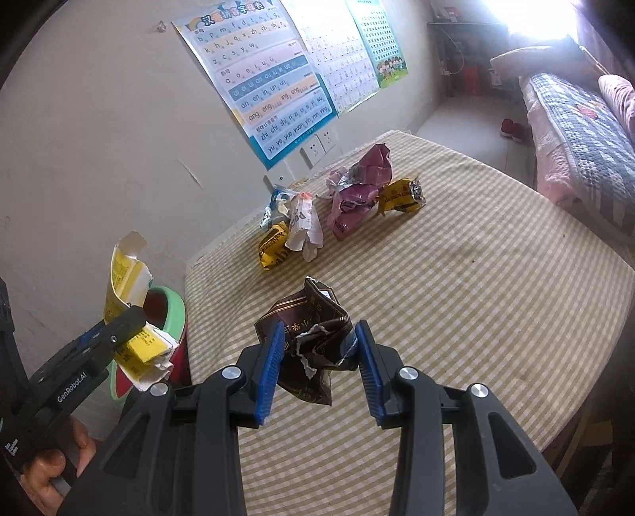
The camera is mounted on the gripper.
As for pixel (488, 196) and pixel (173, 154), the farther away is pixel (173, 154).
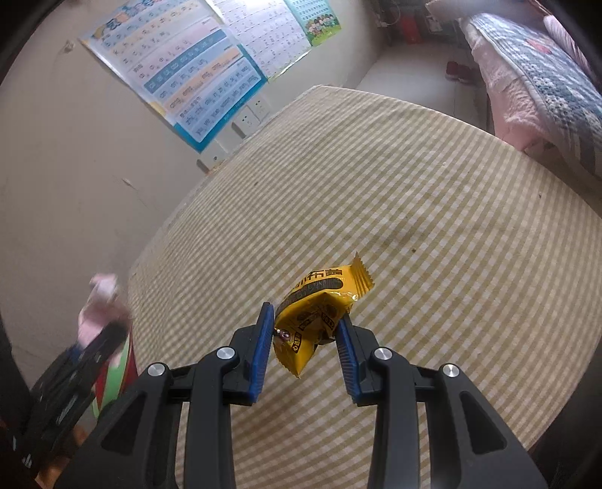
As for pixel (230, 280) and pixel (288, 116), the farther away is pixel (288, 116).
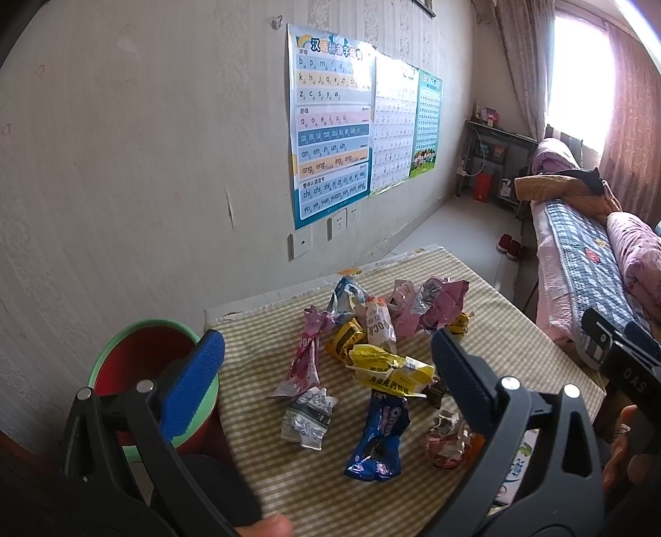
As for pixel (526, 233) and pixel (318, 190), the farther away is pixel (526, 233).
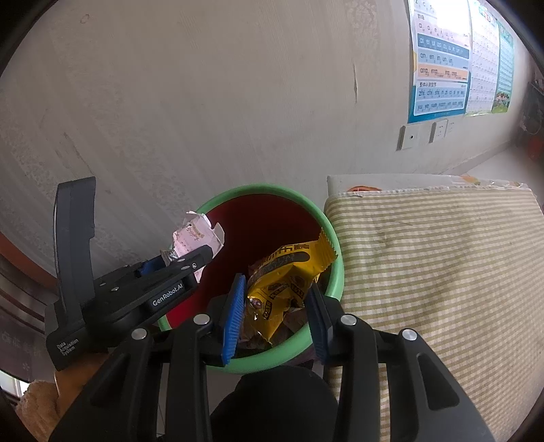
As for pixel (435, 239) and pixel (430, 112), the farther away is pixel (430, 112).
